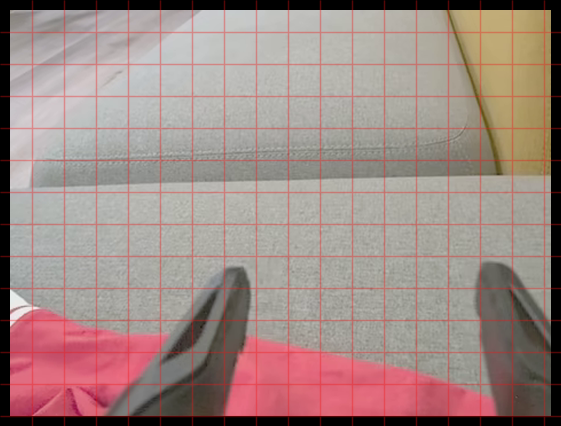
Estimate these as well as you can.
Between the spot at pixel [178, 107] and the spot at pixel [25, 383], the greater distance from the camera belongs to the spot at pixel [178, 107].
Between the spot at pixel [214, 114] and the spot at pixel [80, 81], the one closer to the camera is the spot at pixel [214, 114].
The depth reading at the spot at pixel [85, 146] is 0.70 m.
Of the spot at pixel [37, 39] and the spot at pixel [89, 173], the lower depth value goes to the spot at pixel [89, 173].
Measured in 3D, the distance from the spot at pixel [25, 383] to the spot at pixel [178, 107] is 0.48 m.
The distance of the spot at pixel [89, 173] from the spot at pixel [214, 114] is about 0.16 m.
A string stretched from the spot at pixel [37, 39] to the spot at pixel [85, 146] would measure 2.55 m.
